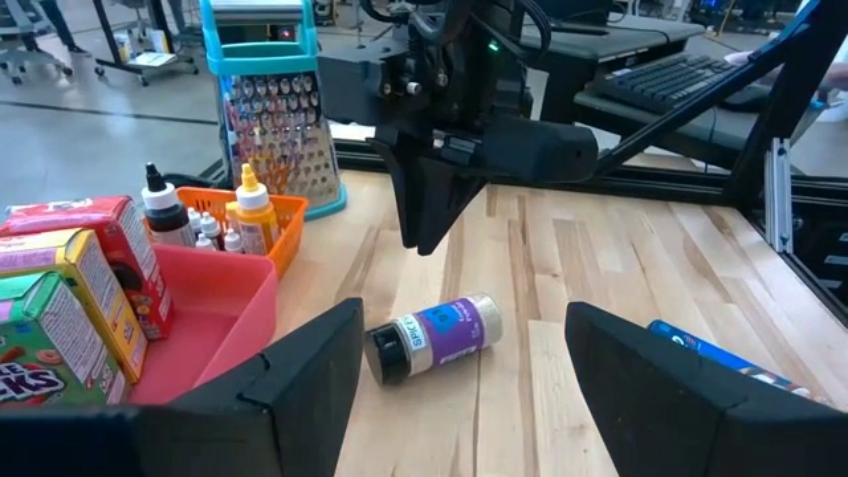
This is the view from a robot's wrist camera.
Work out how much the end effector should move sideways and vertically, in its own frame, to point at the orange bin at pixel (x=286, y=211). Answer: 0.17 m to the left and 0.08 m down
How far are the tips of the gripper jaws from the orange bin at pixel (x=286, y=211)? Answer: 0.41 m
